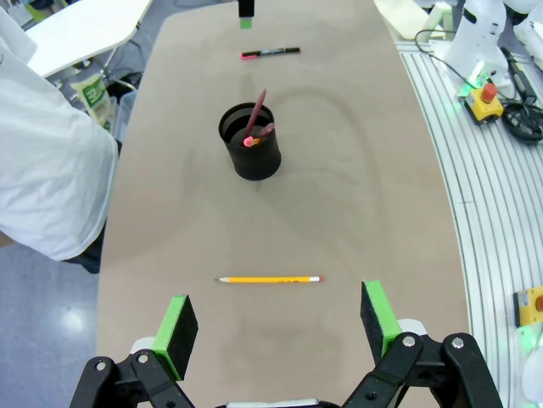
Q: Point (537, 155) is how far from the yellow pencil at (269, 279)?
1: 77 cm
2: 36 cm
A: 1
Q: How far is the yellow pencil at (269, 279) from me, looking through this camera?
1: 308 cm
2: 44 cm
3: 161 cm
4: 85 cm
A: 2
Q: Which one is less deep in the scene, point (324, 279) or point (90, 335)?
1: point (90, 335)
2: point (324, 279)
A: 2
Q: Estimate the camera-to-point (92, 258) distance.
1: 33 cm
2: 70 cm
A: 2
